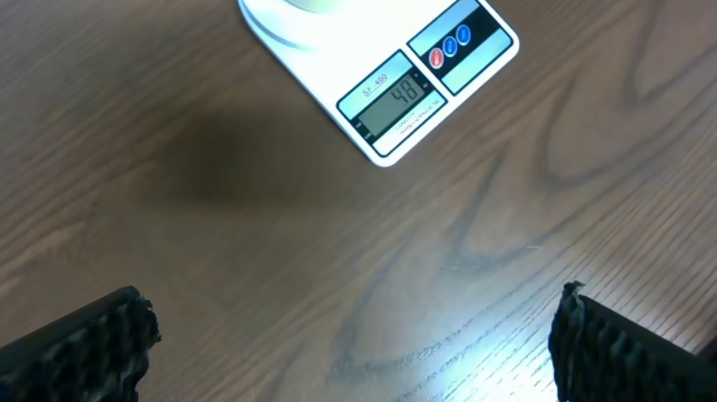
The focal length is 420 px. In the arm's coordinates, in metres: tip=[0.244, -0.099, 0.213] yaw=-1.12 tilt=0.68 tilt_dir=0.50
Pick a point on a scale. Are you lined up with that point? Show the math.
Scale: pixel (410, 92)
Where the gripper would land if lowered vertically: (364, 281)
Gap right in the image ≈ 0.034 m
Gap up in the image ≈ 0.141 m
Image right, in the arm's axes = (cos(yaw), sin(yaw)) = (cos(-1.12), sin(-1.12)) = (0.436, -0.900)
Image up, in the arm's axes = (-sin(yaw), cos(yaw)) = (0.900, 0.436)
Move = gap right · image right + gap up · image up = 0.034 · (0.436, -0.900) + 0.141 · (0.900, 0.436) = (0.142, 0.031) m
Target = tip + move = (0.244, -0.099) + (0.142, 0.031) = (0.386, -0.068) m
Length of the move = √(0.142² + 0.031²) = 0.145 m
Lined up (within 0.02 m)? 0.145 ≥ 0.02, so no
